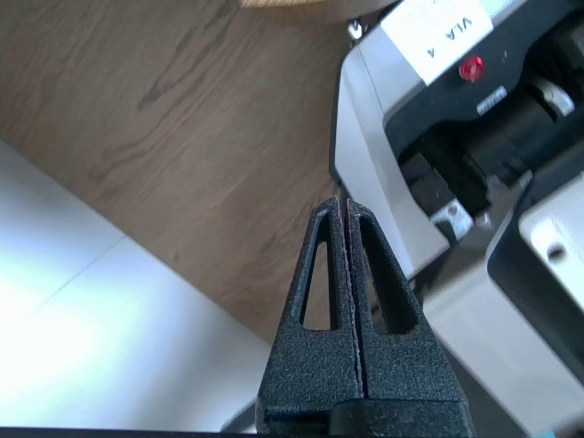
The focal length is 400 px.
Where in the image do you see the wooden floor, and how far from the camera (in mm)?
(162, 121), 890 mm

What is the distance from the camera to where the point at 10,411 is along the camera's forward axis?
1.818 ft

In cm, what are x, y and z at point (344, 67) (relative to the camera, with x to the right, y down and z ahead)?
(7.3, -21.0, 54.2)

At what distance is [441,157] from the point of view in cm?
61.1

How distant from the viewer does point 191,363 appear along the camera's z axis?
850 millimetres

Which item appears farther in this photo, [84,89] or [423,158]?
[84,89]

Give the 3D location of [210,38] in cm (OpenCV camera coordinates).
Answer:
(-16.7, -37.1, 81.5)

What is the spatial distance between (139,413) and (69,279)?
0.299 meters

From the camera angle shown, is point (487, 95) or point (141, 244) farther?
point (141, 244)

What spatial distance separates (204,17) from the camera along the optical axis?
2.634ft

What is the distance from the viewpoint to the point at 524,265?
0.261 meters

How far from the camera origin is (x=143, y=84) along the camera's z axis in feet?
2.840

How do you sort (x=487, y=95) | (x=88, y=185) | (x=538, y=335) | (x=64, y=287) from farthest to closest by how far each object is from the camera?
(x=88, y=185) > (x=64, y=287) > (x=487, y=95) > (x=538, y=335)

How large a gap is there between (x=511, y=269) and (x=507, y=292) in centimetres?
1.8

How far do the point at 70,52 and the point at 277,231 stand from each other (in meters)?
0.591

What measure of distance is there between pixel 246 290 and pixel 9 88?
0.713 meters

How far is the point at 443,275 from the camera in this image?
0.288 m

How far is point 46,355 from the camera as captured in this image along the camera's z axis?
64.7 centimetres
